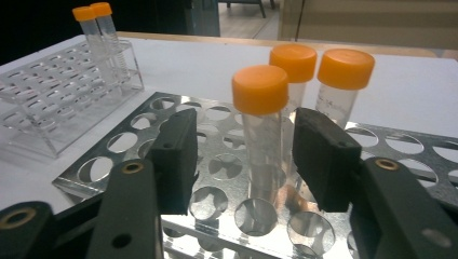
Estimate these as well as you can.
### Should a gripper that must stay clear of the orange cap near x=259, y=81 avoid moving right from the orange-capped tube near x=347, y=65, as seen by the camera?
no

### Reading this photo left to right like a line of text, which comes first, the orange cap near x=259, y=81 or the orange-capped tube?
the orange cap

